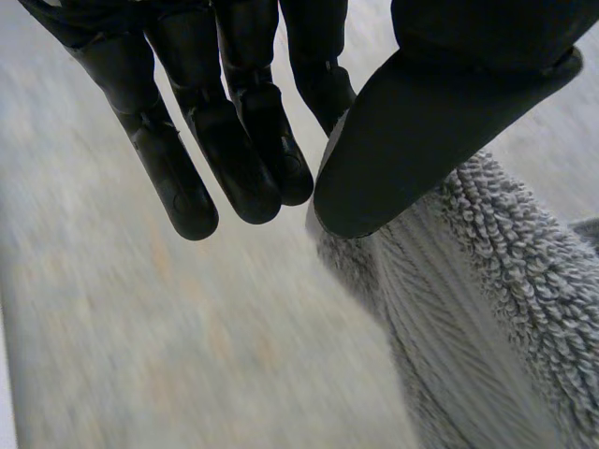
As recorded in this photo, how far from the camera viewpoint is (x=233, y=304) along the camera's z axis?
21.08 inches

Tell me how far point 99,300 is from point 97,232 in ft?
0.349

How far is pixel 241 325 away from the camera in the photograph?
0.526 metres

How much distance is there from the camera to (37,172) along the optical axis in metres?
0.589

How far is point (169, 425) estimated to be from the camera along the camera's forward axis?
47.6 centimetres

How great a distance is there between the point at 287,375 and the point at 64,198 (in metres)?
0.441

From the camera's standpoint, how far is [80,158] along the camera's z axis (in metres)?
0.602

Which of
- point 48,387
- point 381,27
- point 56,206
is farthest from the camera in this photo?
point 381,27

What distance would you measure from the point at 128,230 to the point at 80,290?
10.8 cm

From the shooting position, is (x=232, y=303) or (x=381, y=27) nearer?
(x=232, y=303)

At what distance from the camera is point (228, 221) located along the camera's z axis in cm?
57.8

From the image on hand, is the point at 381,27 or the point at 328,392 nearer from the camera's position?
the point at 328,392

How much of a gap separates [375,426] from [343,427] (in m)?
0.044

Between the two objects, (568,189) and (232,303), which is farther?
(568,189)

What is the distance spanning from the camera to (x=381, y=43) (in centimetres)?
75.7

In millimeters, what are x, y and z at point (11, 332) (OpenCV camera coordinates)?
(-400, 146, 505)

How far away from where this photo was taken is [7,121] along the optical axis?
61.9cm

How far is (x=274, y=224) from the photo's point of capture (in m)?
0.582

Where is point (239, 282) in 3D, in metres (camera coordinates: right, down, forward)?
(-0.091, 0.081, 0.547)

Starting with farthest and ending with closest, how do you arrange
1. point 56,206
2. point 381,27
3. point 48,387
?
point 381,27
point 56,206
point 48,387

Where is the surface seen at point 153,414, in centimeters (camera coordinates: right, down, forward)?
(-19.3, 24.7, 48.0)

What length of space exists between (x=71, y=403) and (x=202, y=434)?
0.178 m

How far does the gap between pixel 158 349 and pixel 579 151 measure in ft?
2.593
